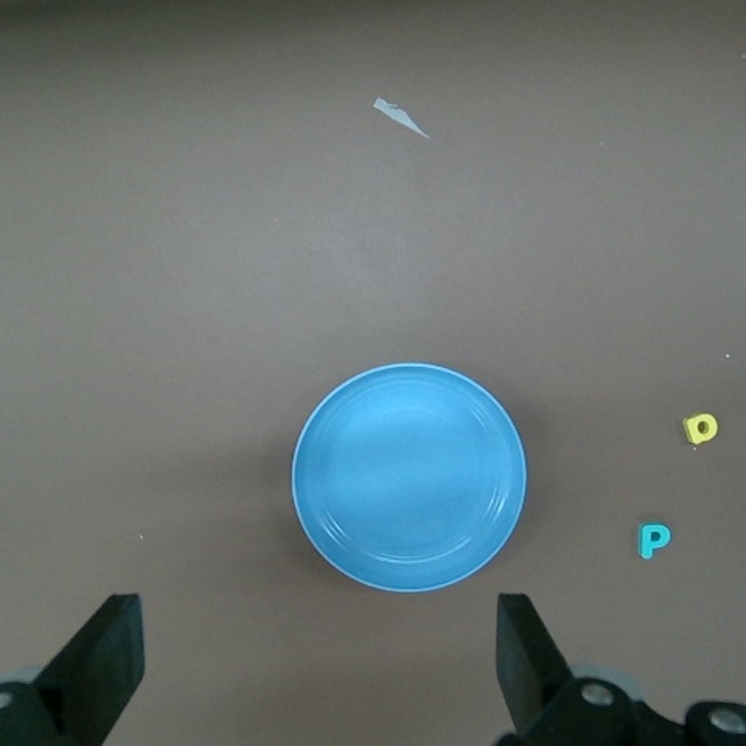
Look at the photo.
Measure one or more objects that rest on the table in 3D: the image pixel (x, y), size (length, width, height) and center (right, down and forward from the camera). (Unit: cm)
1. blue plate: [407, 477], [19.2, 19.0, 2.1], [3.0, 9.0, 52.0] cm

